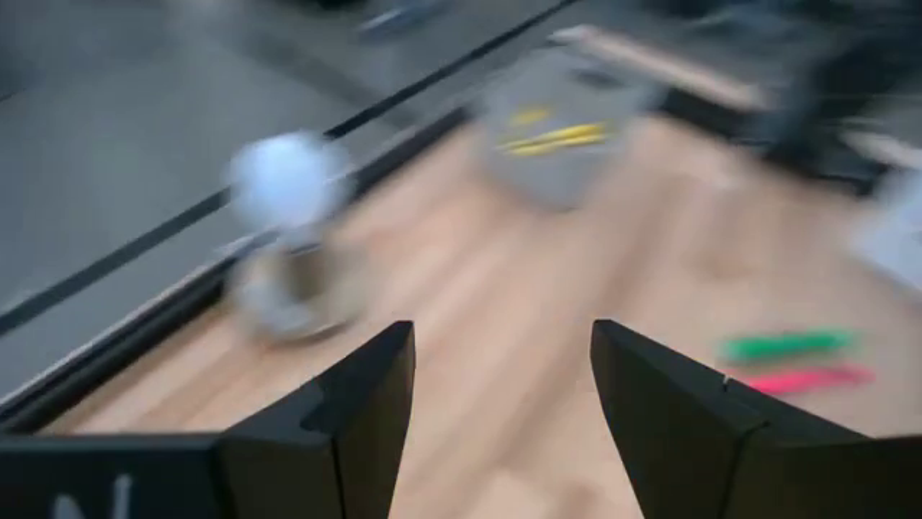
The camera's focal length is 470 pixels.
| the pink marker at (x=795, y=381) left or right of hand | Right |
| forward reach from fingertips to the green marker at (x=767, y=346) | 10in |
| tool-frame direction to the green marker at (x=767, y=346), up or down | Down |
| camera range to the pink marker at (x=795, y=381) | 15in |
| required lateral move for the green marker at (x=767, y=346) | Right |
